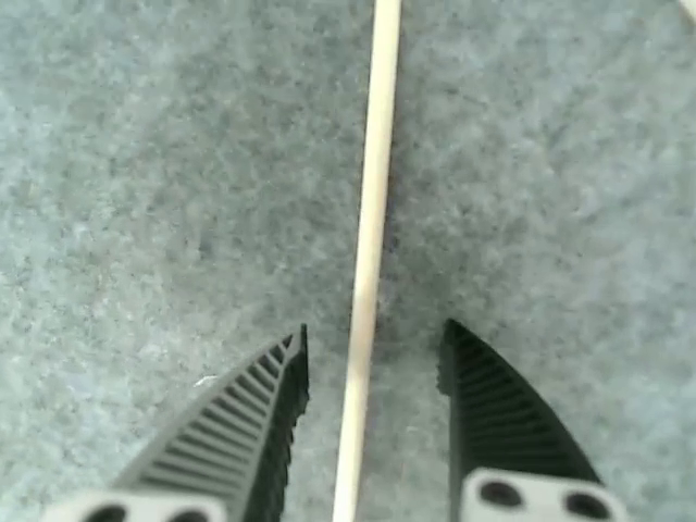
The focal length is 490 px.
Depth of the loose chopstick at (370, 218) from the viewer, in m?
0.127
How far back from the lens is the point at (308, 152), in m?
0.127
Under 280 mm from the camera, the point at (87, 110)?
Yes
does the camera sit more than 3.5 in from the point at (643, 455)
Yes
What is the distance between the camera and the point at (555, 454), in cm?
8.4
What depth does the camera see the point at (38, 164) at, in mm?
137
